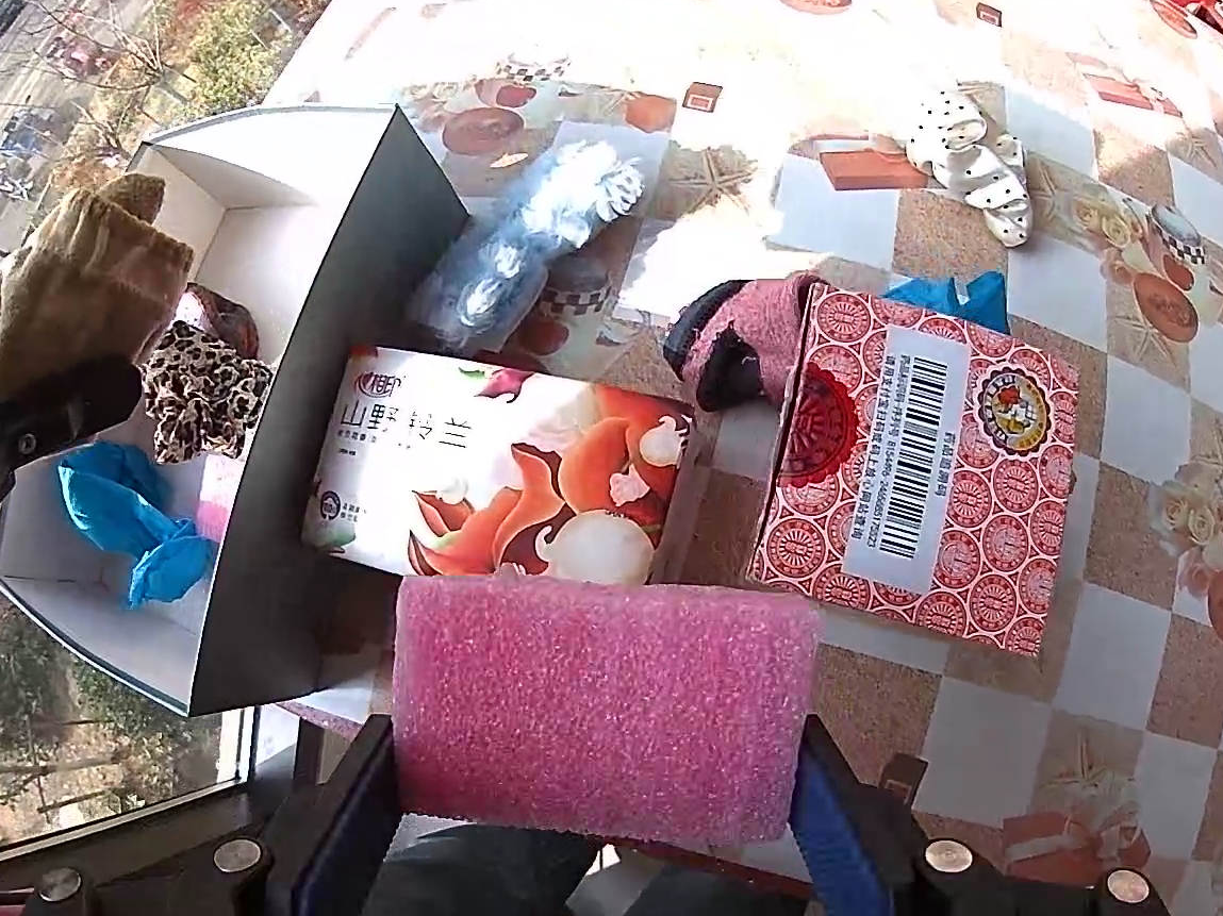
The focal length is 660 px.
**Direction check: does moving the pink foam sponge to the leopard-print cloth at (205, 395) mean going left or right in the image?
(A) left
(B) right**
A

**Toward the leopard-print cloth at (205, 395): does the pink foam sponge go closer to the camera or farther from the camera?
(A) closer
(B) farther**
B

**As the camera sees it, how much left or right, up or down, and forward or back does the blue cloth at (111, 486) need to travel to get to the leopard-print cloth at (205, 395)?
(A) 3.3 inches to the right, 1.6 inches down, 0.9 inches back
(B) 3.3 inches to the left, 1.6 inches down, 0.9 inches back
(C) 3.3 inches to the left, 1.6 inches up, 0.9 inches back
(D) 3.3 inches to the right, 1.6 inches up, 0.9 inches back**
D

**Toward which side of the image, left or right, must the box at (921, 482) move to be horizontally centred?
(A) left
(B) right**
A

